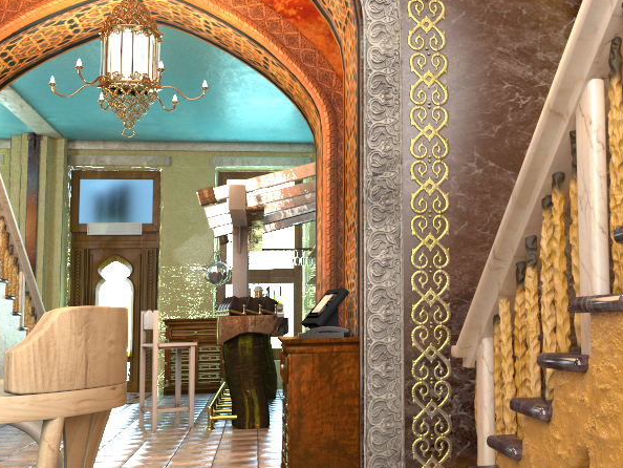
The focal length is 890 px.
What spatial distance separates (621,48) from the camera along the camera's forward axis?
2.80 metres

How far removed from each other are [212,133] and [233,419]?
689 cm

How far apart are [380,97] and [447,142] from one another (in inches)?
20.2

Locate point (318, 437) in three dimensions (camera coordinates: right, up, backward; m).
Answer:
(0.07, -1.22, -5.41)

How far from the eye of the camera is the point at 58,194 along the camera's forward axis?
16.0 m

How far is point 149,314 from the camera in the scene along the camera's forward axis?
34.5 feet

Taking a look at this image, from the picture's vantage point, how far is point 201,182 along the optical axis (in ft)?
54.1

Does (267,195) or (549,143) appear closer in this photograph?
(549,143)

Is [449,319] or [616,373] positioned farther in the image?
[449,319]

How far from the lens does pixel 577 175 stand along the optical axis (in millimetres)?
3005

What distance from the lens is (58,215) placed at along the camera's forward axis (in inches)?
628

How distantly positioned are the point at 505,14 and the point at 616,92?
309 centimetres

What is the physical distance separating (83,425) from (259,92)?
11395mm

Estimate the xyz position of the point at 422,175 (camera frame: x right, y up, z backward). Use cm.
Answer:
(69, 36, -552)

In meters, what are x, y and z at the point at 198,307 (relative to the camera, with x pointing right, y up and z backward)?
(-1.93, -1.31, -16.26)

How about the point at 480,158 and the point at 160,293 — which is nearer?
the point at 480,158

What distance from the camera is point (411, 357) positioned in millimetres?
5408

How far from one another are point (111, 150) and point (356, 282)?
38.0ft

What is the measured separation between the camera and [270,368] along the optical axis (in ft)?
45.8

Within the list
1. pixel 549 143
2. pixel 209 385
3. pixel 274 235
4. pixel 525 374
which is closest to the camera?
pixel 549 143

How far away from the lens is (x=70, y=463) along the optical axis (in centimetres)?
190

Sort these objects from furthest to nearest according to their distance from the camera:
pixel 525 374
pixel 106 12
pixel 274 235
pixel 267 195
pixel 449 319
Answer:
pixel 274 235 → pixel 267 195 → pixel 106 12 → pixel 449 319 → pixel 525 374

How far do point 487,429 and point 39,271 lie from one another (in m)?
12.5
